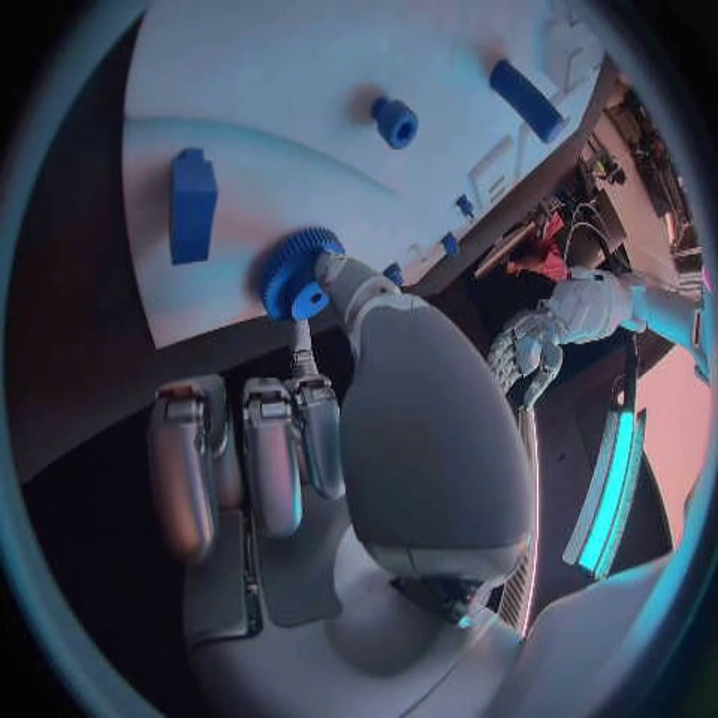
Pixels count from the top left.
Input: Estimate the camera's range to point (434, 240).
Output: 23.8 cm.
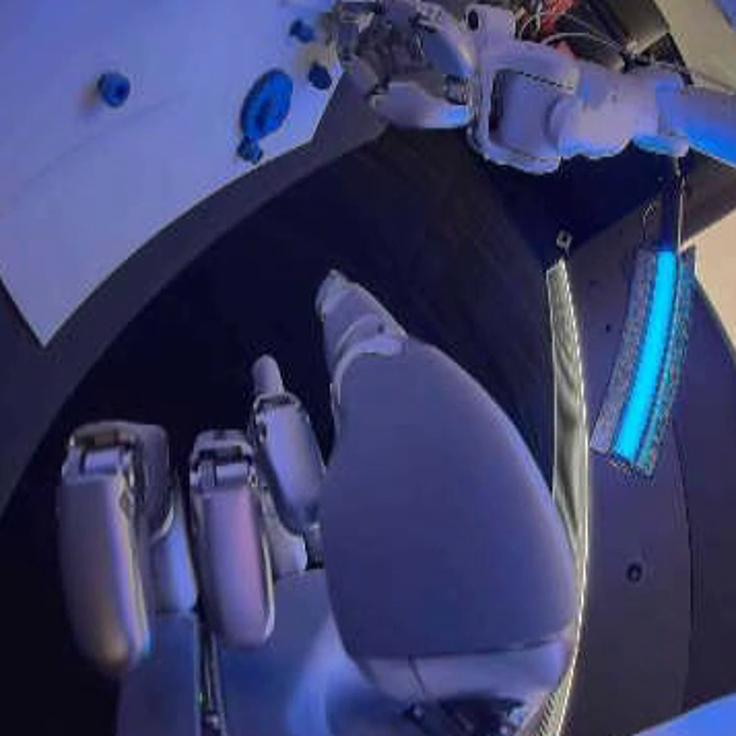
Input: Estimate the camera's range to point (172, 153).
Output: 16.0 cm.
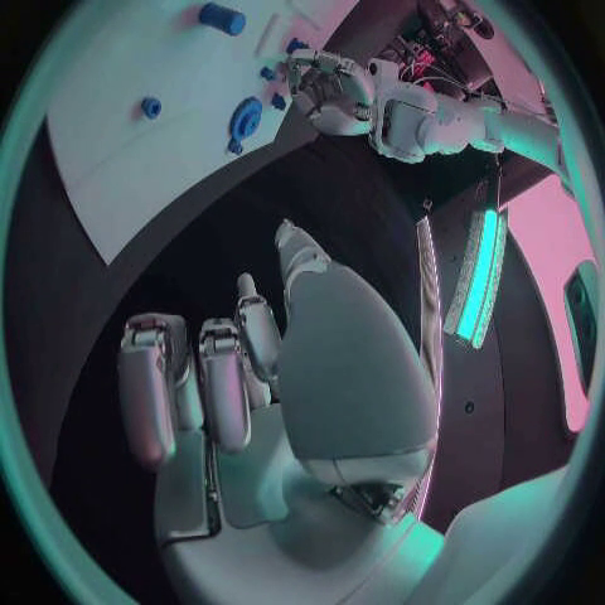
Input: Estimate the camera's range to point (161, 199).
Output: 17.1 cm.
